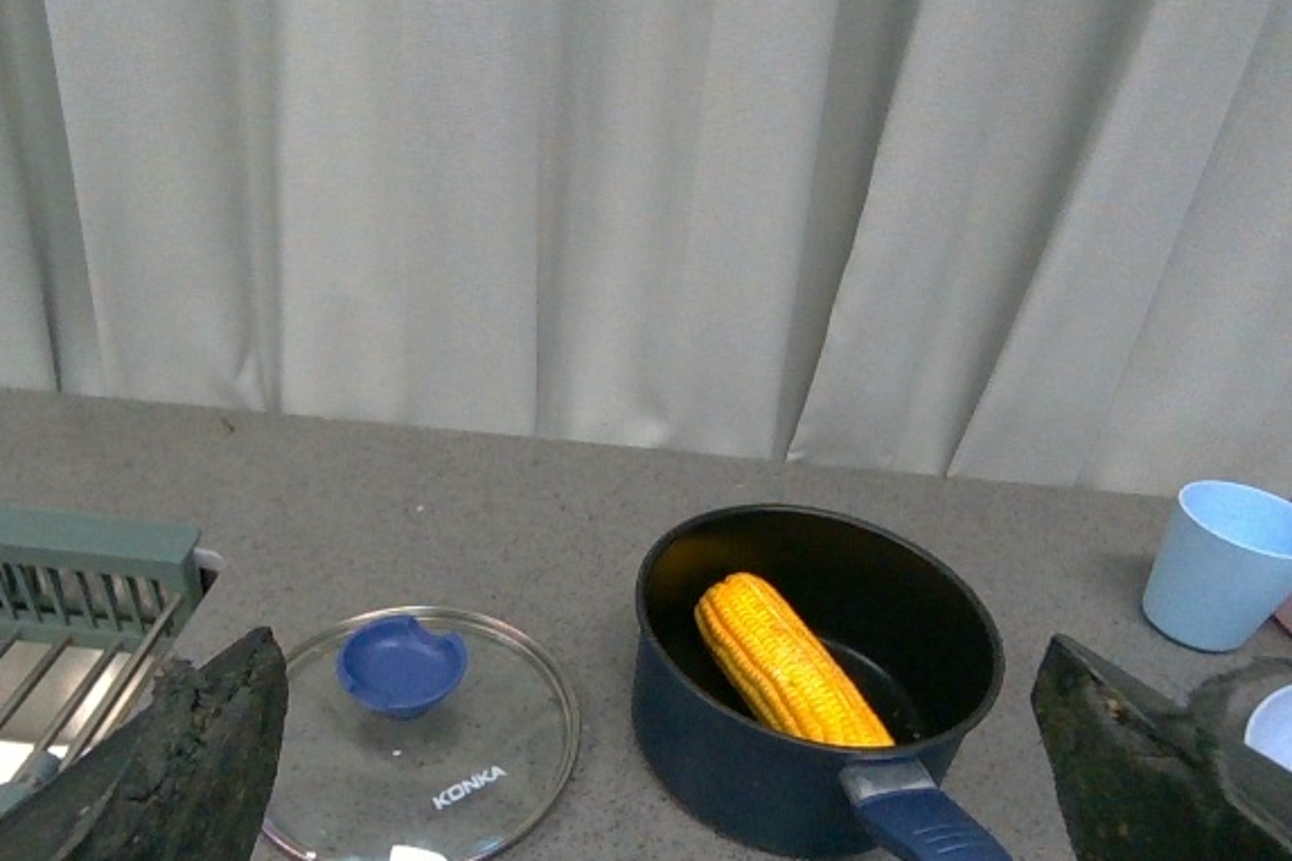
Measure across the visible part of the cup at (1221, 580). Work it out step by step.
Physical size ≈ 10.4 cm
Endpoints: (1199, 647), (1253, 487)
Apparent size = √((1253 − 1199)² + (647 − 487)²) = 169 px
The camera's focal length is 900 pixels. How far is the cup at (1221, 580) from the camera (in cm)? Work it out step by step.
Depth = focal length × physical size / apparent size = 900 × 10.4 / 169 = 55.4 cm
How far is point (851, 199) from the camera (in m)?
0.60
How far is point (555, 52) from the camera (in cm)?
56.5
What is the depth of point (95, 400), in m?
0.73
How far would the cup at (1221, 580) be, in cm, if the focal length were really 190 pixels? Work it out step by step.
Depth = focal length × physical size / apparent size = 190 × 10.4 / 169 = 11.7 cm
